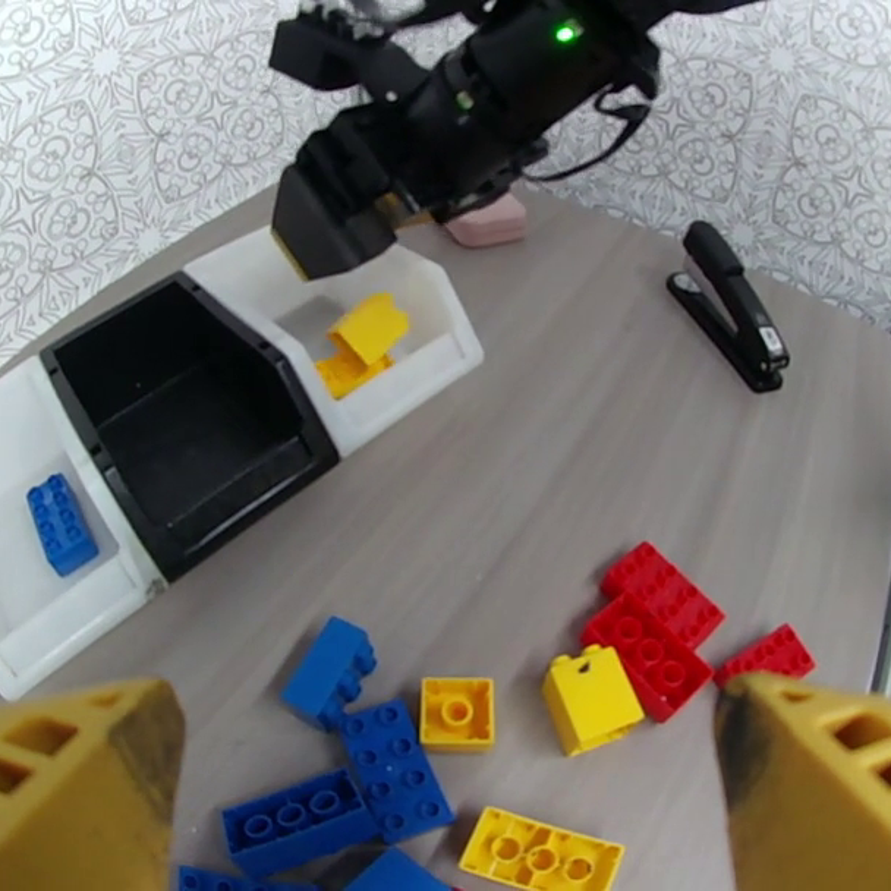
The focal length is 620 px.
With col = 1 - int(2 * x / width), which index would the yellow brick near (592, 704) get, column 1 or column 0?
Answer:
column 0
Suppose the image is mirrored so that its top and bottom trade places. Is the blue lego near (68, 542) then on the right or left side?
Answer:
left
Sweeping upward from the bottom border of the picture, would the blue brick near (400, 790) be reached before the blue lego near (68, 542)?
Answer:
yes
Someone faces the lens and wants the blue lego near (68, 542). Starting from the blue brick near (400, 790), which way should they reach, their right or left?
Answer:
right
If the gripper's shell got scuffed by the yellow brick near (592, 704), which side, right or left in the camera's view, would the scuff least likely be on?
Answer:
left
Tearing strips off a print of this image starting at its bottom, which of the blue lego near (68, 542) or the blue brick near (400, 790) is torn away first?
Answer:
the blue brick
